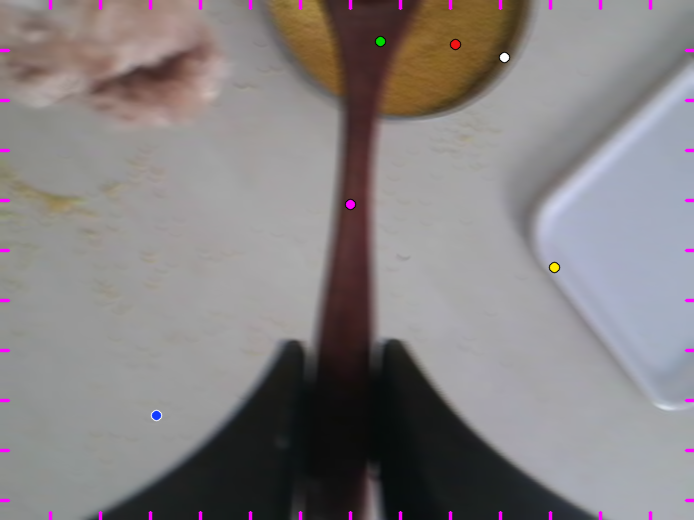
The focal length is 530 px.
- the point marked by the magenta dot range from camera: 4.4in.
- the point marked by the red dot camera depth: 11.5in.
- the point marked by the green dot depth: 4.9in.
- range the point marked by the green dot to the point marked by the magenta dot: 1.6in.
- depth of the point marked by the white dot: 11.0in.
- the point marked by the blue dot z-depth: 12.5in.
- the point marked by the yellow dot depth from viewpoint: 14.2in.
